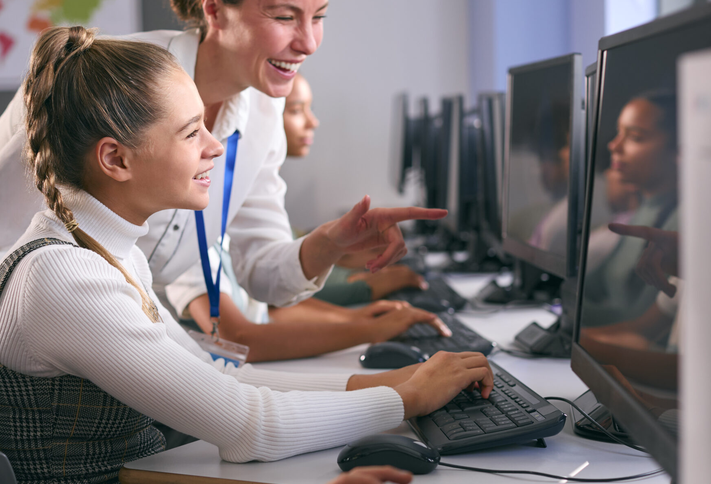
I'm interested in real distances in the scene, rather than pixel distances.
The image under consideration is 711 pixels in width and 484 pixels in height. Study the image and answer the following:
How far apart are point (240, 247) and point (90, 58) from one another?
0.82 meters

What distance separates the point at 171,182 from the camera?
1.28 metres

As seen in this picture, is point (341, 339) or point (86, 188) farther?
point (341, 339)

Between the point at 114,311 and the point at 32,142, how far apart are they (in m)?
0.39

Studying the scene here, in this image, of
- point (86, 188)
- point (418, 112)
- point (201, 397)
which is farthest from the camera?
point (418, 112)

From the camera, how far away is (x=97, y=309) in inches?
40.2

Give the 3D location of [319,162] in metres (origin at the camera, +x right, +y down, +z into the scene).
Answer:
(-0.19, -0.42, 4.42)

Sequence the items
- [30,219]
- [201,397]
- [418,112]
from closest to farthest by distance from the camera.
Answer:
1. [201,397]
2. [30,219]
3. [418,112]

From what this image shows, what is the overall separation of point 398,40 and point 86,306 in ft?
11.7

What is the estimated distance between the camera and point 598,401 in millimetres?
1175

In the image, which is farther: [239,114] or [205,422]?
[239,114]

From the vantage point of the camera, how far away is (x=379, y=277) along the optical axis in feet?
8.22

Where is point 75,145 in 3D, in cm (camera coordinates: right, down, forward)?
(-42, -14, 122)

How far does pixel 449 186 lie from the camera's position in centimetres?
295

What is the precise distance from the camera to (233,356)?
146 cm

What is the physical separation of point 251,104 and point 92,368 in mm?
1027

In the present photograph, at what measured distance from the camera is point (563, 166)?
1.59 meters

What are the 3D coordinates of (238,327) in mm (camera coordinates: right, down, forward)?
(-252, 183, 1788)

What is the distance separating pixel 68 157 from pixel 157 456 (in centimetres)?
46

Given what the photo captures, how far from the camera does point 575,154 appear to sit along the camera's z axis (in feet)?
5.03

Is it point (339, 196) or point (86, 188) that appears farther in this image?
point (339, 196)

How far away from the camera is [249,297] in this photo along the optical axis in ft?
6.97

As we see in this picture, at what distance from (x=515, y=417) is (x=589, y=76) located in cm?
72
